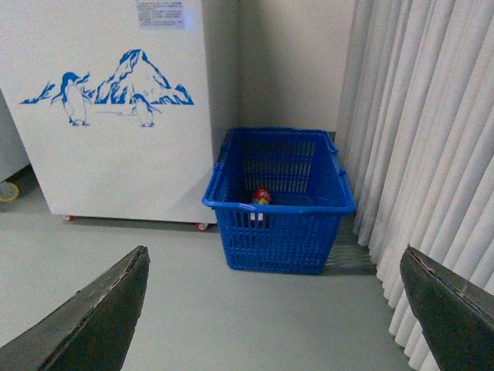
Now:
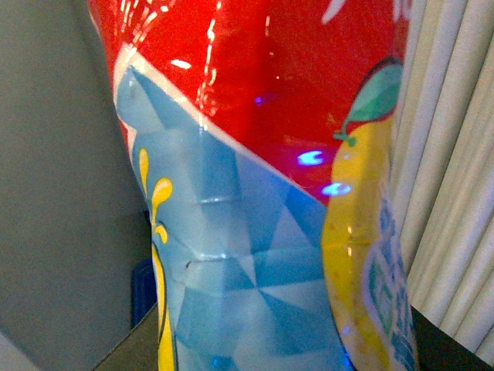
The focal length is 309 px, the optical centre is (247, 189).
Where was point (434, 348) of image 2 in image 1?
on the gripper
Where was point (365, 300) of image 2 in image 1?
moved
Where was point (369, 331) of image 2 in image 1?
moved
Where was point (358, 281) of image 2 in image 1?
moved
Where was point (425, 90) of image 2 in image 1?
out of view
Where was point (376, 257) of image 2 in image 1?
moved
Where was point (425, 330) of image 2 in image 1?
on the gripper
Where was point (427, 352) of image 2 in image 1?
on the gripper
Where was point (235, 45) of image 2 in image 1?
out of view
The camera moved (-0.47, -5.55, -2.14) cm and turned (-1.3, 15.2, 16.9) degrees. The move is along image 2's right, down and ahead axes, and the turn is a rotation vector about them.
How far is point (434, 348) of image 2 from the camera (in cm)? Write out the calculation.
Same point in image 1: it moves with the camera, so can't triangulate
Depth ~ 6.4 cm
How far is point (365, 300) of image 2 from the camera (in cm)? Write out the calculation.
Same point in image 1: it moved, so can't triangulate
Depth ~ 7.5 cm
